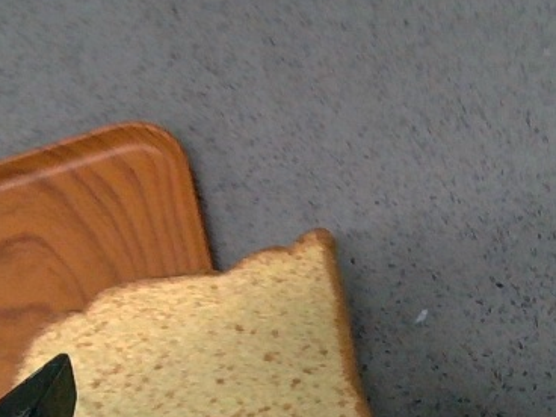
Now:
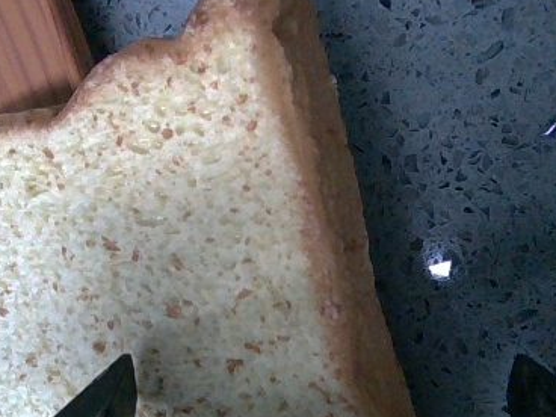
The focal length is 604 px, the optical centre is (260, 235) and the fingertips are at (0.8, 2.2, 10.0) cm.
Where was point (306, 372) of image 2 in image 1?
[331, 380]
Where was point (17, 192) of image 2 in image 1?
[189, 304]
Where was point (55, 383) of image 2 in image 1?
[182, 406]
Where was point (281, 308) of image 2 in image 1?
[323, 352]
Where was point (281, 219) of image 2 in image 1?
[327, 314]
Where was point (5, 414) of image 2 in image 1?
out of view
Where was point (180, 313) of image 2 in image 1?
[272, 358]
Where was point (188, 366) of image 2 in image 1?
[271, 385]
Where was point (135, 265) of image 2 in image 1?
[251, 336]
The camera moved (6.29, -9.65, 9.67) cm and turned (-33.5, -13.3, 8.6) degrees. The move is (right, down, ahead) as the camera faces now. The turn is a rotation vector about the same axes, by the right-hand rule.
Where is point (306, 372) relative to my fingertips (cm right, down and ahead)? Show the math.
In image 1: (331, 380)
Lens distortion: small
Without the rotation = (331, 380) rotated by (33.5, 13.3, -8.6) degrees = (484, -14)
Shift in y = -14 - 372 = -386 px
Pixels from centre = -14 - 235 = -249 px
Depth = (focal length × move down - pixels from centre × move ahead) / shift = (604 × (-9.65) - (-249) × 9.67) / (-386) = (-5828.6 - (-2407.83)) / (-386) = -3420.77 / (-386) = 8.9 cm
Right of the camera = (x - centre x) × depth / focal length = (306 - 260) × 8.9 / 604 = 0.7 cm
Down from the camera = (y - centre y) × depth / focal length = (372 - 235) × 8.9 / 604 = 2.0 cm
From the fingertips = (right, down, depth) - fingertips = (0.7, 2.0, 8.9) - (0.8, 2.2, 10.0) = (-0.1, -0.2, -1.1) cm
Would the fingertips close on that exact spot? yes
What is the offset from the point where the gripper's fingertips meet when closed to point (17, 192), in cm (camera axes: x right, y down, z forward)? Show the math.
In image 1: (189, 304)
Lens distortion: small
Without the rotation = (189, 304) rotated by (33.5, 13.3, -8.6) degrees = (317, -73)
Shift in x = 317 - 17 = 300 px
Pixels from centre = 317 - 260 = 57 px
Depth = (focal length × move right - pixels from centre × move ahead) / shift = (604 × 6.29 - 57 × 9.67) / 300 = (3799.16 - 551.19) / 300 = 3247.97 / 300 = 10.8 cm
Right of the camera = (x - centre x) × depth / focal length = (17 - 260) × 10.8 / 604 = -4.3 cm
Down from the camera = (y - centre y) × depth / focal length = (192 - 235) × 10.8 / 604 = -0.8 cm
From the fingertips = (right, down, depth) - fingertips = (-4.3, -0.8, 10.8) - (0.8, 2.2, 10.0) = (-5.1, -3.0, 0.8) cm
Would the fingertips close on that exact spot? no
